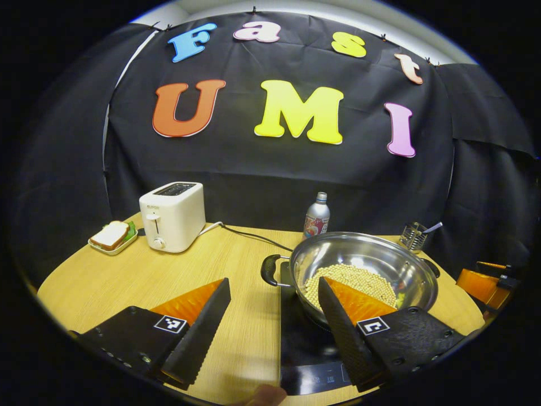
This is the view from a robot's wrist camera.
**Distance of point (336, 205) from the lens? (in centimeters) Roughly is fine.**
approx. 70 cm

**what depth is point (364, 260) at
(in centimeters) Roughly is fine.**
approx. 32 cm

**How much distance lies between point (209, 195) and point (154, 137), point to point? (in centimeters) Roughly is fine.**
approx. 38 cm

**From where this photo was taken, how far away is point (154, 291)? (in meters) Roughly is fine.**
approx. 0.26 m

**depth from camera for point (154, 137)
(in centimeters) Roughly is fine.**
approx. 59 cm

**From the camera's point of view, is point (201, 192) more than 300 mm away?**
yes

